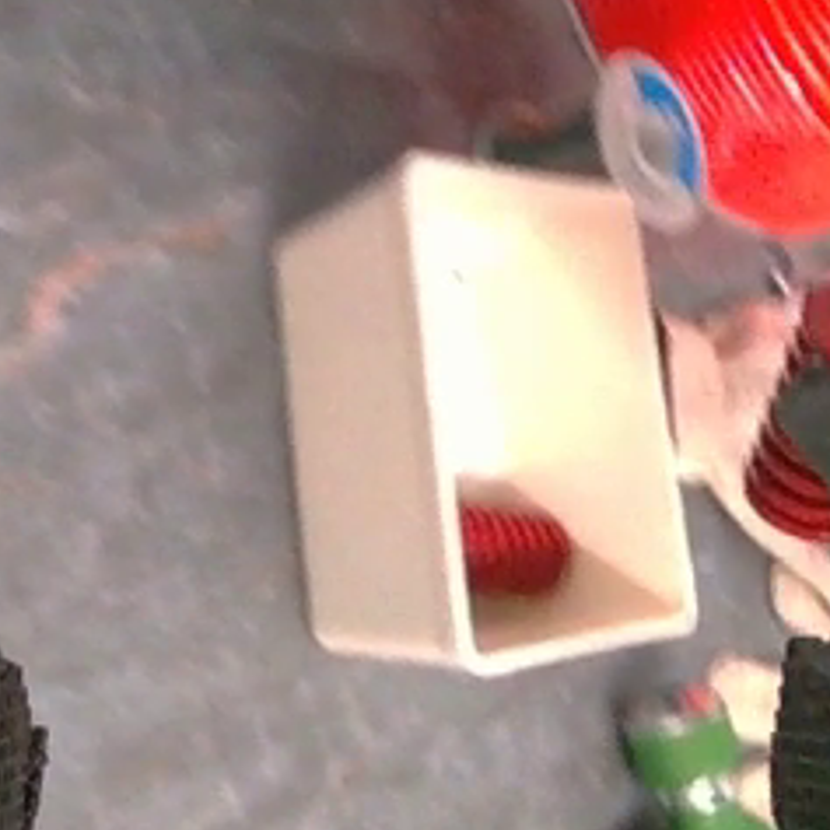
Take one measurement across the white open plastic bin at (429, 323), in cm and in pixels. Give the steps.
True size ~ 12.4 cm
Edge pixels: (288, 430), (664, 392)
Size in pixels = sqrt((664 - 288)**2 + (430 - 392)**2) = 378 px
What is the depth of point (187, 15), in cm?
44.4
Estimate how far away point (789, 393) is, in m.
0.273
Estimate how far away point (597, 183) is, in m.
0.495
